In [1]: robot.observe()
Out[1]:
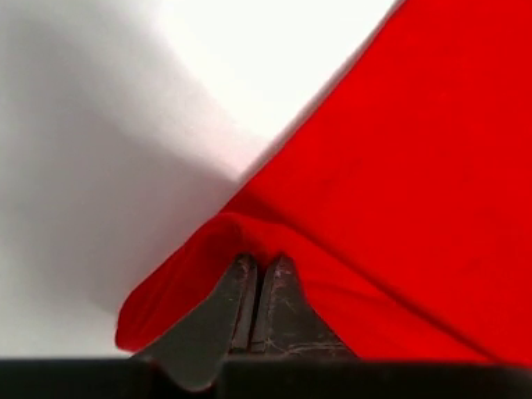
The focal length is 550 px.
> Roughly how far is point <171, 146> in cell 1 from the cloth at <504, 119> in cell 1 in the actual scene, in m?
0.121
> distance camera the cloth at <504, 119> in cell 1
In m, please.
0.198
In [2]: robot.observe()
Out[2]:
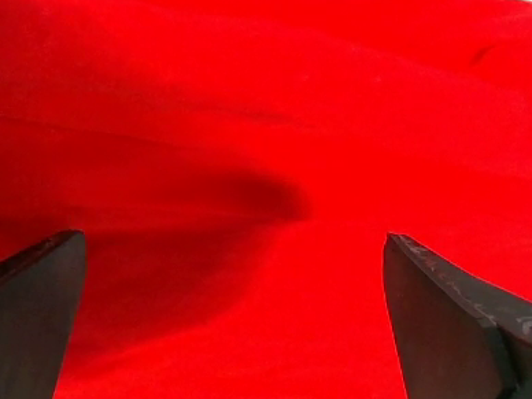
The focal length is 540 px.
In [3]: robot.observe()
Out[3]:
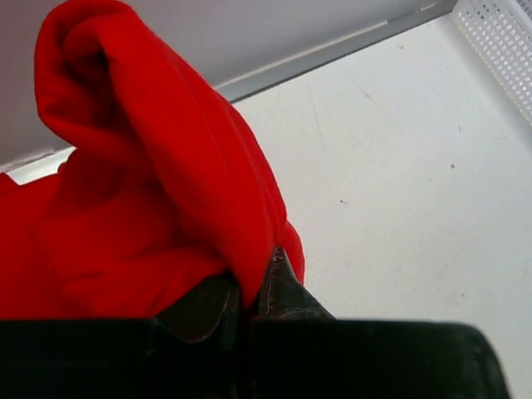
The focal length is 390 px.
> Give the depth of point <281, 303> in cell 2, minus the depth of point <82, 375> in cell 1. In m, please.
0.169
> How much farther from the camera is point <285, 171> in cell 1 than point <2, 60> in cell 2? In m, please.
0.077
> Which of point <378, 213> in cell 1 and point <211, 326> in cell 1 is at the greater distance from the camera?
point <378, 213> in cell 1
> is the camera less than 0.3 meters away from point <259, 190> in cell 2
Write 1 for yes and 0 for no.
1
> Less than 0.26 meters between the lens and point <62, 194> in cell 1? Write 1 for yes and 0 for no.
1
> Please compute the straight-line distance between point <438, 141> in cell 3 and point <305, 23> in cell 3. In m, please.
0.260
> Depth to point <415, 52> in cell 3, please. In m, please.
0.616
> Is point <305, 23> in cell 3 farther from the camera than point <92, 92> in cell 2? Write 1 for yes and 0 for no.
1
